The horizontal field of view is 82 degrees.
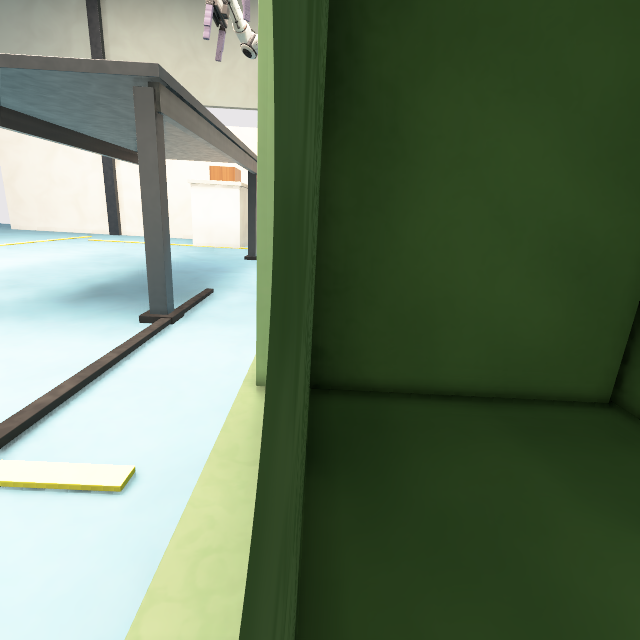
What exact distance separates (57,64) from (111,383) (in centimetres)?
105.8

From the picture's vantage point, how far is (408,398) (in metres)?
0.603

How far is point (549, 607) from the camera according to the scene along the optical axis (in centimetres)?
28.4

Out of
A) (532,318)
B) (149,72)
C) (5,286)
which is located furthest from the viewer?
(5,286)

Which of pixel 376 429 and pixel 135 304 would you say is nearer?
pixel 376 429

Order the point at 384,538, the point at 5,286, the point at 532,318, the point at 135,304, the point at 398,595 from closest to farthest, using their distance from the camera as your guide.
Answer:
1. the point at 398,595
2. the point at 384,538
3. the point at 532,318
4. the point at 135,304
5. the point at 5,286

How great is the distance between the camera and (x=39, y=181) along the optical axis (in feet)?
16.660

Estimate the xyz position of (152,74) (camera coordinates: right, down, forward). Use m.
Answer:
(-0.541, -0.793, 1.188)

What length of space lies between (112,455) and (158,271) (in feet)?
2.886

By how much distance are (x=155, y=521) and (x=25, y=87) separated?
1684 millimetres

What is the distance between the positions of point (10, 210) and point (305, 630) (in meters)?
6.806

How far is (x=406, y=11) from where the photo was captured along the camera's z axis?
47.0 cm

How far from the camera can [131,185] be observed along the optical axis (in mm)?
5093

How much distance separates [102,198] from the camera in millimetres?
5140

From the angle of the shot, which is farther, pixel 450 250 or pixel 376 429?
pixel 450 250

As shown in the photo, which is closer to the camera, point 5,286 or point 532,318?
point 532,318

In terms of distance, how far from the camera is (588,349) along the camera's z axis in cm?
59.8

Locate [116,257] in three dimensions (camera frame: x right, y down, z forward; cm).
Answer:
(-171.5, -52.7, 309.8)

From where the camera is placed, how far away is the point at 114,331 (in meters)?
1.315

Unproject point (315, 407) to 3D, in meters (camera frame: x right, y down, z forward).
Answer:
(-0.007, 0.133, 0.559)

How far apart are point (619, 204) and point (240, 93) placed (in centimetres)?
528.3

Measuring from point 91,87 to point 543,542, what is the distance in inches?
70.21

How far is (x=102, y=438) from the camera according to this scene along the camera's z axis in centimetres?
71.6
